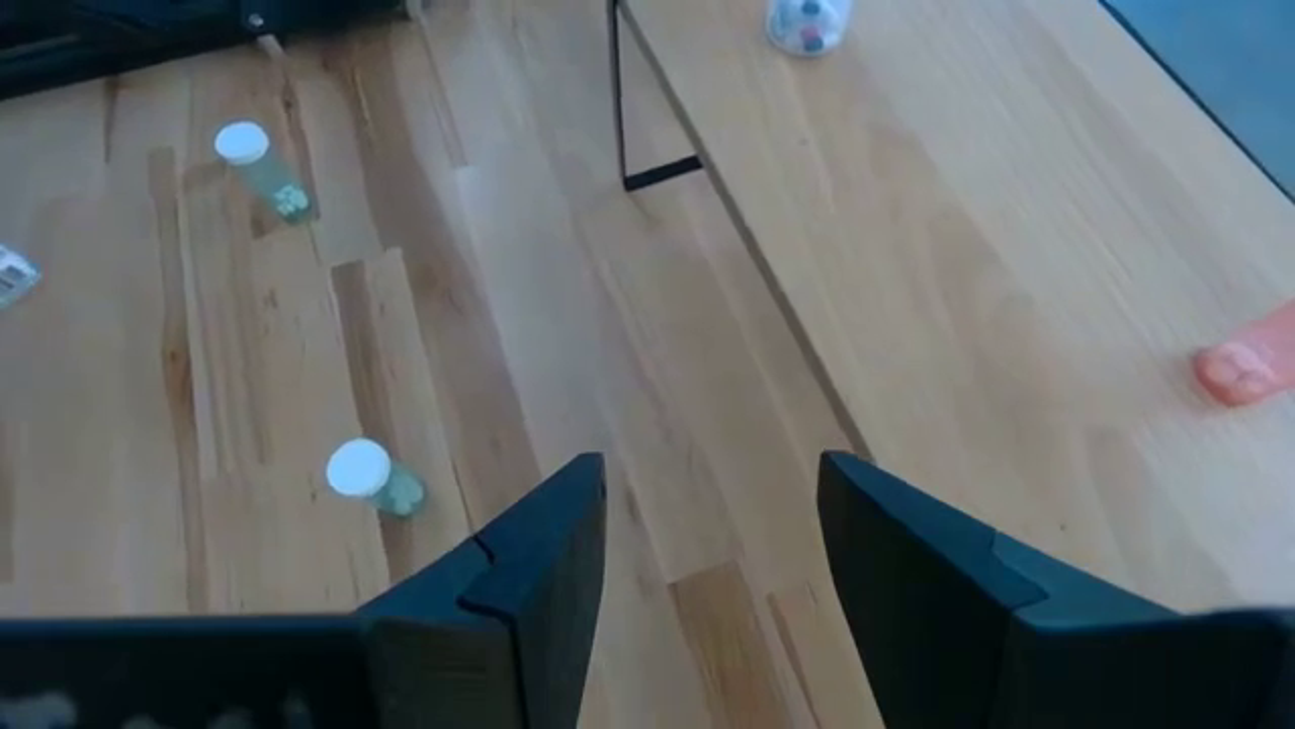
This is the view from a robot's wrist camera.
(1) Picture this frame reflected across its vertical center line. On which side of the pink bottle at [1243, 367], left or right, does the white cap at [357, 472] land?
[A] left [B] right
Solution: B
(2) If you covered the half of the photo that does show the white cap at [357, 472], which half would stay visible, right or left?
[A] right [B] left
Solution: A
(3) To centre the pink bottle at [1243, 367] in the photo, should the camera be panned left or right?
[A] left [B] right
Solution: B
